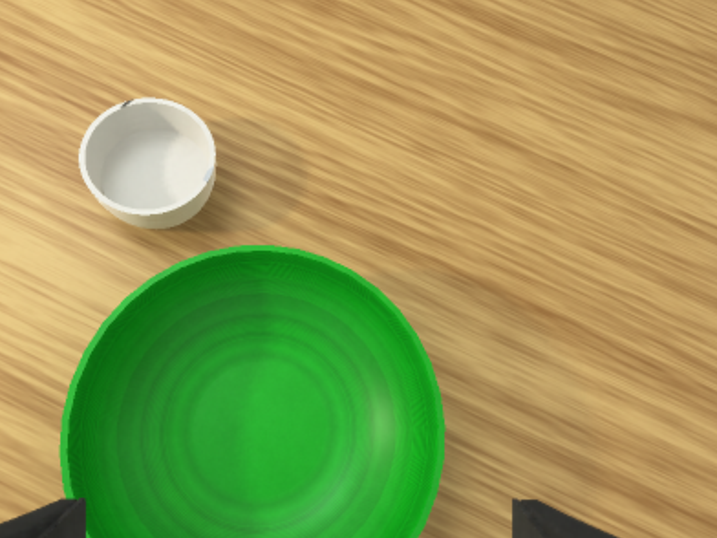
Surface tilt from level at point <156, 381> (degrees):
33
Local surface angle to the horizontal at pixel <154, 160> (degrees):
0
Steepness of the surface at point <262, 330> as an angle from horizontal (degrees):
28
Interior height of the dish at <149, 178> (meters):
0.022
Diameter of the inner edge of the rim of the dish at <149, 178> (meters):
0.064
